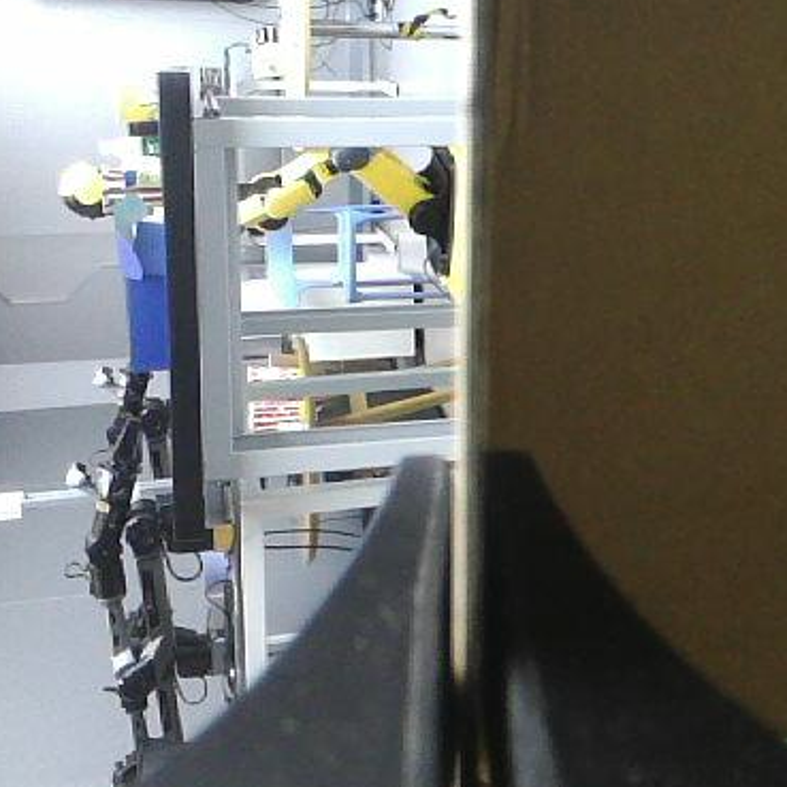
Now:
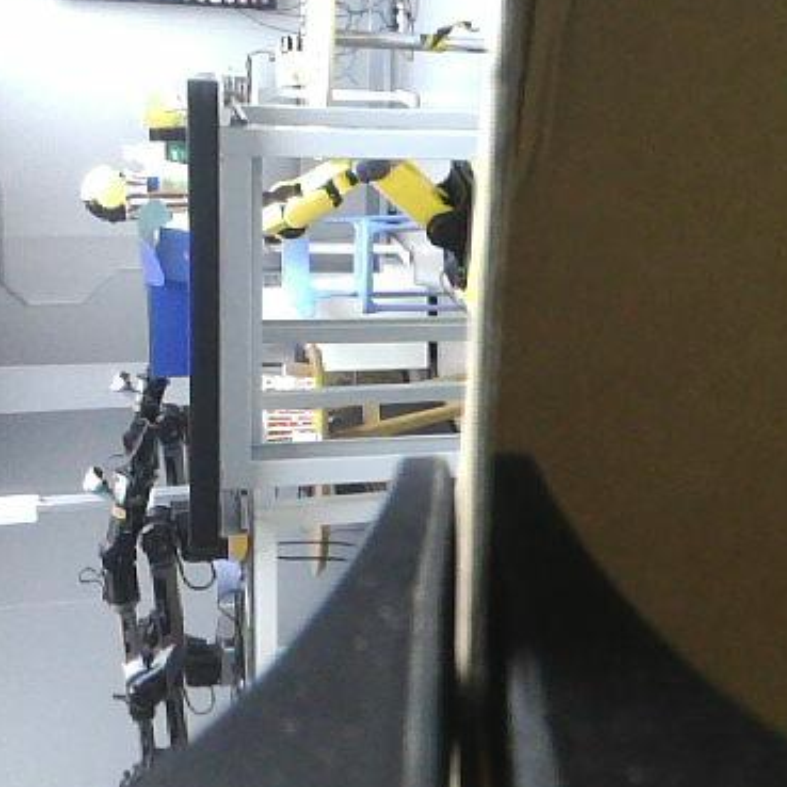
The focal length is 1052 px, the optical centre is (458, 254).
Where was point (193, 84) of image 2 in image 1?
[163, 76]
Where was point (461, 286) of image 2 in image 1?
[445, 273]
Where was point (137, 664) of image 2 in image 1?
[126, 656]
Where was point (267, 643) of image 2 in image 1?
[256, 632]
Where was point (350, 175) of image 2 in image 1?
[330, 165]
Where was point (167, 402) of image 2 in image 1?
[150, 395]
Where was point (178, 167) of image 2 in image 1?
[154, 161]
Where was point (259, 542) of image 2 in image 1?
[245, 532]
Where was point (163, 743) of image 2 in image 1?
[156, 733]
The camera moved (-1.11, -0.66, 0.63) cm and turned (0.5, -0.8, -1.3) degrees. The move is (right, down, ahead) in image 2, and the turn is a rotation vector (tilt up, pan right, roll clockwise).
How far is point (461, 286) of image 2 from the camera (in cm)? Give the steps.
Match in image 1: (445, 273)
Lens distortion: small
Without the rotation = (445, 273) rotated by (-0.5, 0.8, 1.3) degrees = (459, 282)
Disparity in y = 282 - 286 = -4 px, too small to triangulate
Depth ~ 289.1 cm
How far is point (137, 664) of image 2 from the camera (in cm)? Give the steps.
Match in image 1: (126, 656)
Lens distortion: small
Without the rotation = (126, 656) rotated by (-0.5, 0.8, 1.3) degrees = (132, 657)
Disparity in y = 657 - 664 = -7 px, too small to triangulate
Depth ~ 166.8 cm
